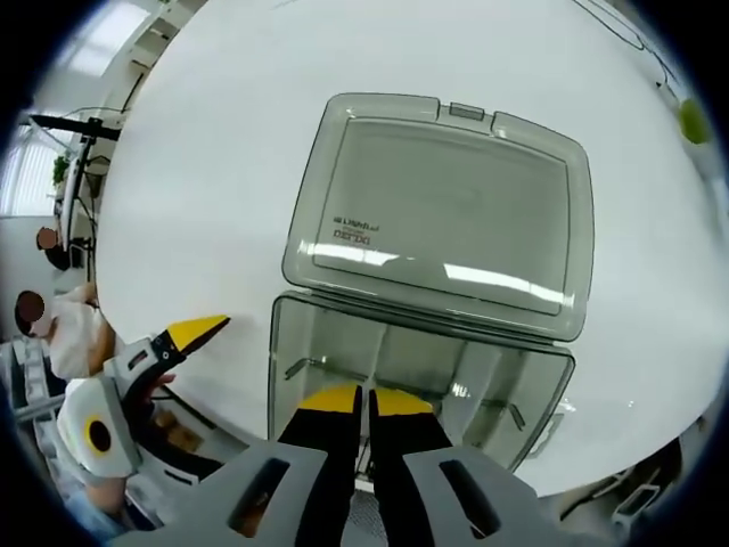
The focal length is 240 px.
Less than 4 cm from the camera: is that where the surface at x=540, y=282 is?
no

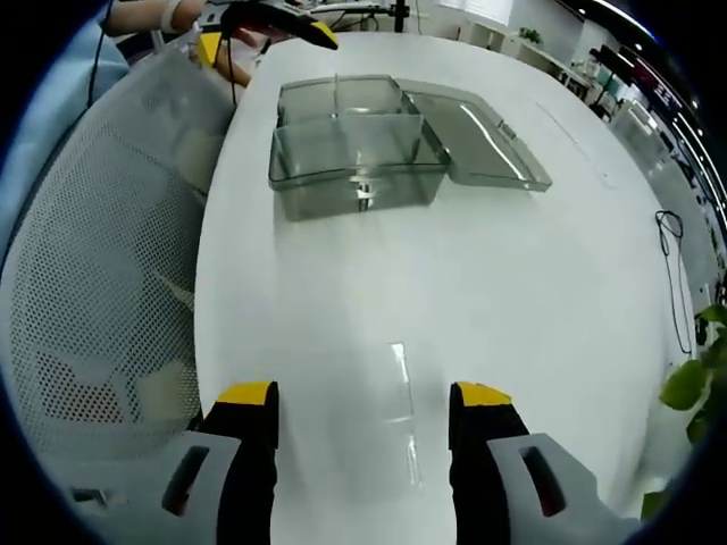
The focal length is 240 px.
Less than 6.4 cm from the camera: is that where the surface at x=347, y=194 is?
no

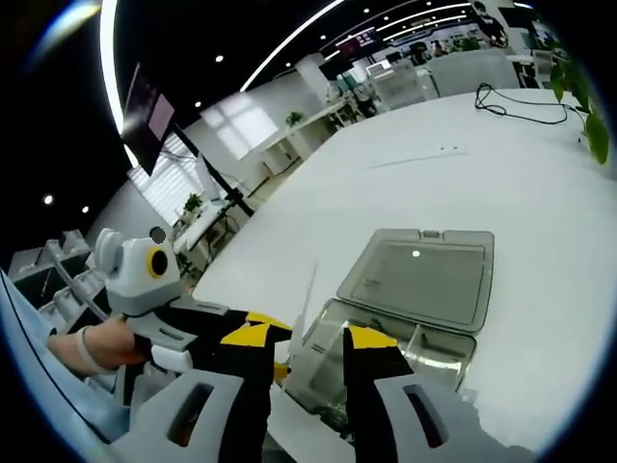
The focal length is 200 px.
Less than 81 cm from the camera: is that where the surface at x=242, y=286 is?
yes

